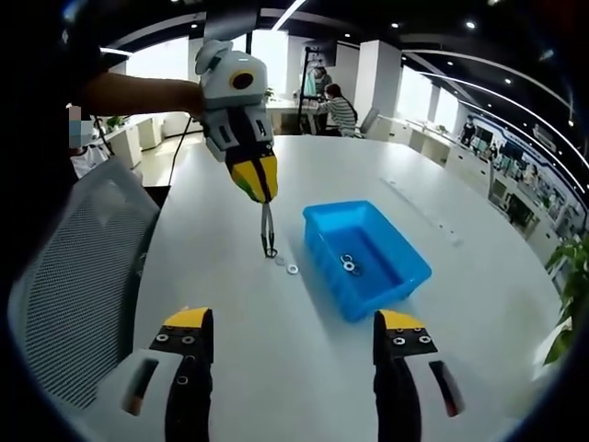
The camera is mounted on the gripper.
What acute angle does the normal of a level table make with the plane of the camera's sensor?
38 deg
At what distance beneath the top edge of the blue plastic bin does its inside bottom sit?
5.1 centimeters
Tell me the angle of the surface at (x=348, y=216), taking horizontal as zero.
82 deg
